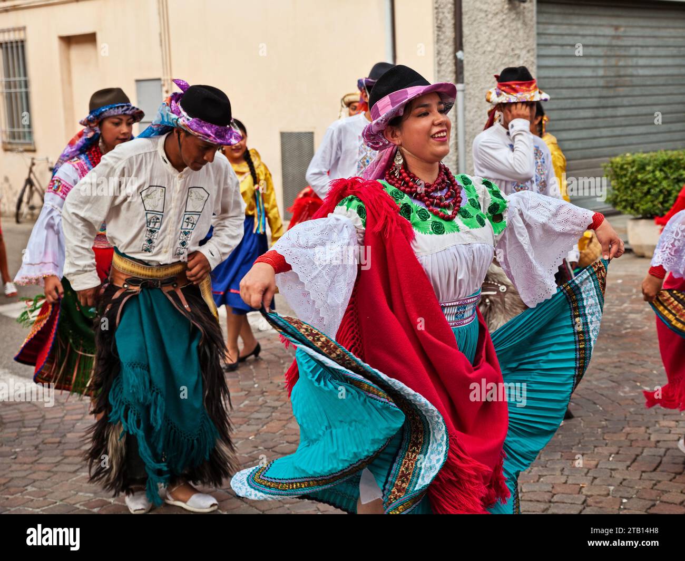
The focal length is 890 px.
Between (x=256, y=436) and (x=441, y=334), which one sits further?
(x=256, y=436)

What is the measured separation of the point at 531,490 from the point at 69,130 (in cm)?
1345

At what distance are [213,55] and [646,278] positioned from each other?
9.49m

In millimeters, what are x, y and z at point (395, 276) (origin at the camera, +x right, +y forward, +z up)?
(189, 3191, 16)

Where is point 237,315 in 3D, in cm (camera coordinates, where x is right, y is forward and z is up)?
(-86, 737, -29)

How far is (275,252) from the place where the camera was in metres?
2.98

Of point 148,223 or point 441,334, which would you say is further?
point 148,223

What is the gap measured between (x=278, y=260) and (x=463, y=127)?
321 inches

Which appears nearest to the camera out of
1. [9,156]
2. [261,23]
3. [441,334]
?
[441,334]

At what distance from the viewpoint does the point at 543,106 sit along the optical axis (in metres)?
12.7

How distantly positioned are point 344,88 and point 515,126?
613 cm

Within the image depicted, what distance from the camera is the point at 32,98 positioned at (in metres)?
16.6

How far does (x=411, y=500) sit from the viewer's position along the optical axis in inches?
122

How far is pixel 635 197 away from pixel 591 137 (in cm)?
235

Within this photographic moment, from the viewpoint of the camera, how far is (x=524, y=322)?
3.77 meters

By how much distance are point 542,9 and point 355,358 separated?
1020 cm

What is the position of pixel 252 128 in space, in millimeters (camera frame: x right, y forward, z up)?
(-1294, 12789, 2169)

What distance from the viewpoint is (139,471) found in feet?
15.4

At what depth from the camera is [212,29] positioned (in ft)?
42.4

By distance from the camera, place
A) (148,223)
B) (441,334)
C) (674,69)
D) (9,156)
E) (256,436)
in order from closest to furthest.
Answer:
(441,334), (148,223), (256,436), (674,69), (9,156)

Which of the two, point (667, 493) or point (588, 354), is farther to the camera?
point (667, 493)

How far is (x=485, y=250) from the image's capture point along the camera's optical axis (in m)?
3.41

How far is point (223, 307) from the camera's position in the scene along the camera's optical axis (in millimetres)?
9930
